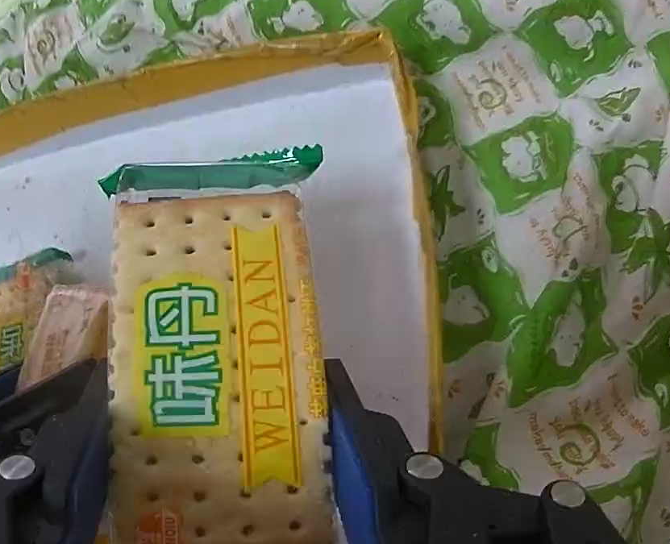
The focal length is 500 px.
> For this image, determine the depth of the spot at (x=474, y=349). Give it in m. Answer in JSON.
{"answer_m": 0.162}
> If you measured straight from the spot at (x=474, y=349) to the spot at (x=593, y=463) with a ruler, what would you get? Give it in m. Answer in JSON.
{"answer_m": 0.057}
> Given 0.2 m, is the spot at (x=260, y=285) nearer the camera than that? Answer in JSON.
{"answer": true}
